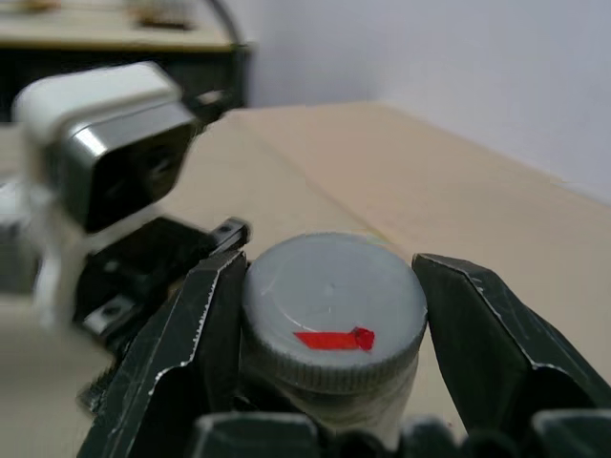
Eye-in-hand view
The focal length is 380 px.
The real-world width of the round grey lid is close to 0.042 metres.
The distance between the lens and the round grey lid is 0.092 metres.
